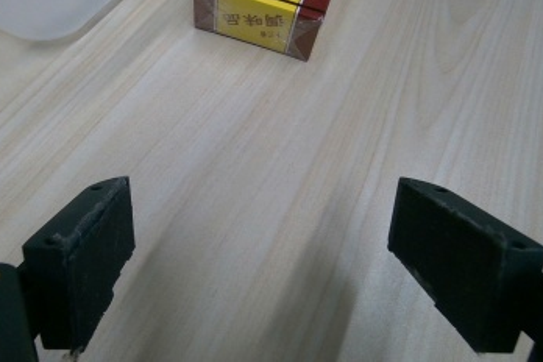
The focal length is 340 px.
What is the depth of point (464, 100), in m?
0.159
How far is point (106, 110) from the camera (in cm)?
14.2
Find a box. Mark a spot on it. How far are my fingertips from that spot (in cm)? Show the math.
Where the fingertips would meet: pixel (261, 197), depth ≈ 11.4 cm
Box: pixel (270, 16), depth ≈ 14.9 cm
Forward = object depth - fingertip depth = 14.9 - 11.4 = 3.5 cm
Right of the fingertips ≈ 0.7 cm
Down from the fingertips ≈ -7.7 cm
Straight-line distance = √(forward² + right² + down²) = √(3.5² + 0.7² + (-7.7)²) = 8.5 cm
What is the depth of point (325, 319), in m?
0.111
